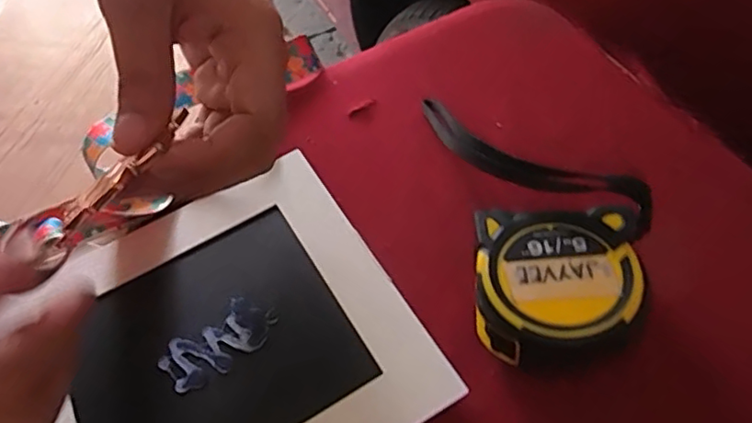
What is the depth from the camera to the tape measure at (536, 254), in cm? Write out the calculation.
Edges: (424, 100), (628, 339)
Real size across the line of sight ≈ 13.8 cm
Apparent size = √((628 - 424)² + (339 - 100)²) = 314 px
Focal length ≈ 590 px
Distance from the camera = focal length × real size / apparent size = 590 × 13.8 / 314 = 25.9 cm
